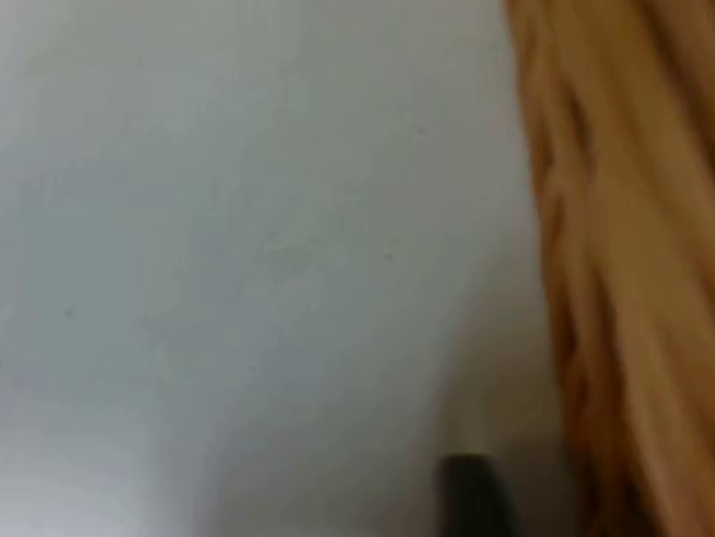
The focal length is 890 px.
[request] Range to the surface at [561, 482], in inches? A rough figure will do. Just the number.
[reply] 5
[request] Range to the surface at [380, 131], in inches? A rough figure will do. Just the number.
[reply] 5
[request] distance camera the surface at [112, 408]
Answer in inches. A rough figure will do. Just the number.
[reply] 4
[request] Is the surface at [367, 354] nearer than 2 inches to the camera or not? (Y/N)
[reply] N.
